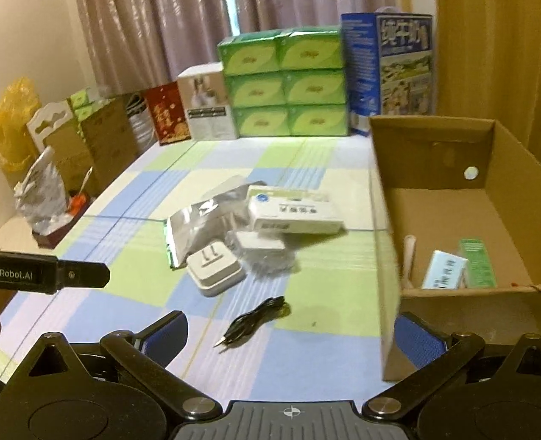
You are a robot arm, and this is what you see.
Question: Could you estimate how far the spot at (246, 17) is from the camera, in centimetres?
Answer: Close to 132.2 centimetres.

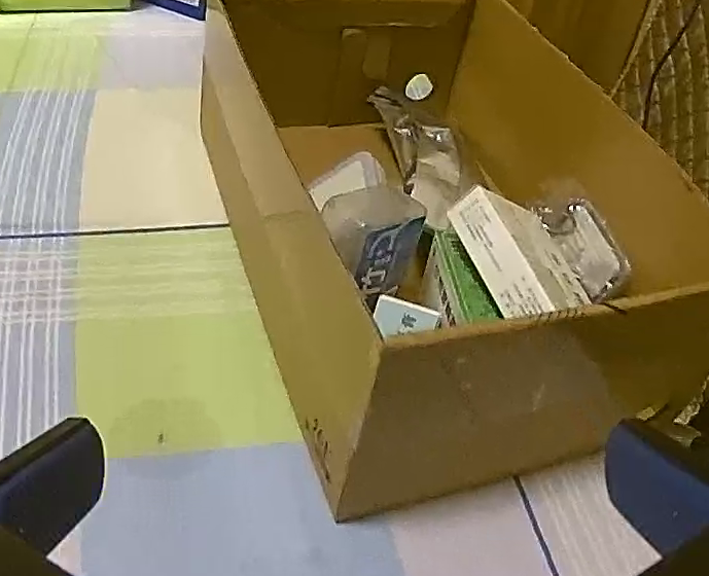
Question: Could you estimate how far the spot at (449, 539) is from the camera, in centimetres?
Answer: Close to 35.8 centimetres.

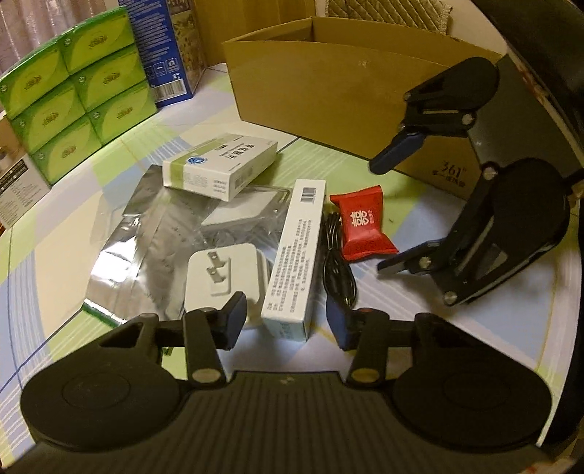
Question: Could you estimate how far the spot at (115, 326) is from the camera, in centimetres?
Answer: Close to 16.9 centimetres.

